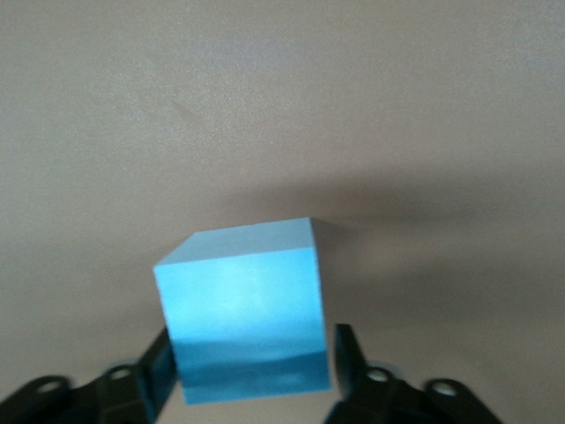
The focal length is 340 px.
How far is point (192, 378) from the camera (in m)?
0.127
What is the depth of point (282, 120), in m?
0.173
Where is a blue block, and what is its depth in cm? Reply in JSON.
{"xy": [240, 286], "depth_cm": 12.0}
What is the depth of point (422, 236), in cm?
18.0
